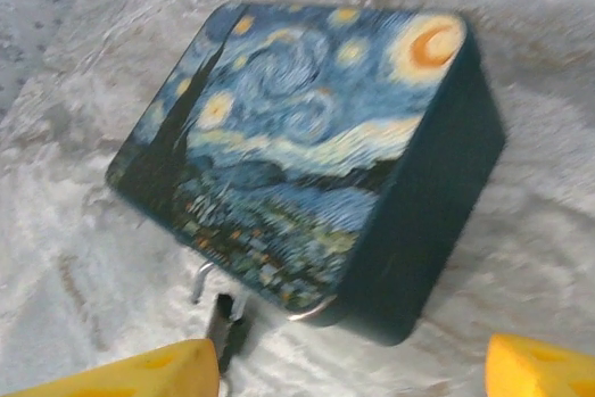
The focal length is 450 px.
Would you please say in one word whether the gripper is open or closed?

Open

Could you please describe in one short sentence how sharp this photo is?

The photo is somewhat soft and blurry.

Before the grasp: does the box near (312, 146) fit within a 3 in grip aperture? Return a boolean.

false

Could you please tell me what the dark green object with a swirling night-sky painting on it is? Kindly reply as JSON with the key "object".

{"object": "box"}

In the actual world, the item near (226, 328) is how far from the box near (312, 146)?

4.9 in

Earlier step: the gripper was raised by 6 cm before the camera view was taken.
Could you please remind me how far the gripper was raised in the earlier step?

6 cm

